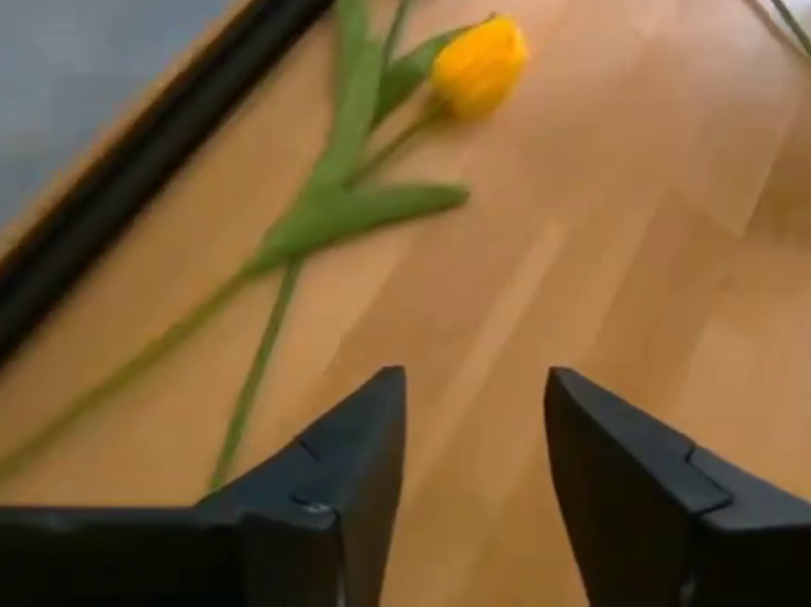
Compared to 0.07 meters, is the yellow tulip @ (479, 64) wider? nope
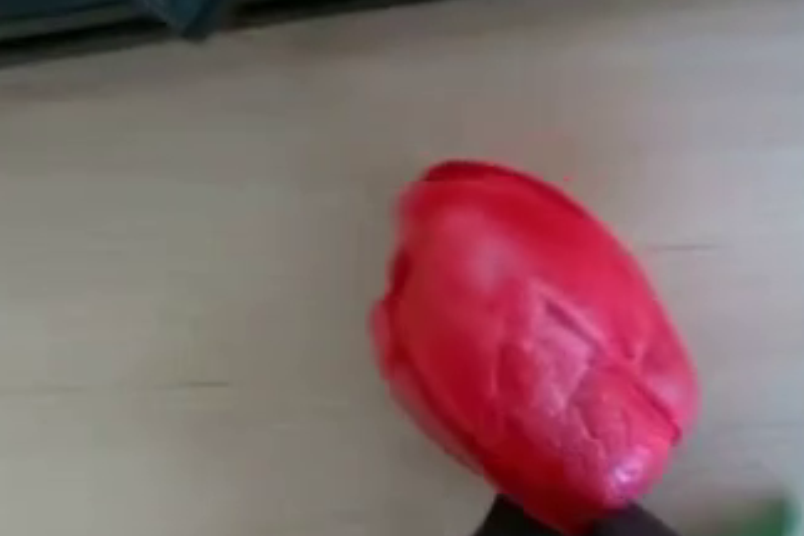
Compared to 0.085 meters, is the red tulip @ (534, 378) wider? nope
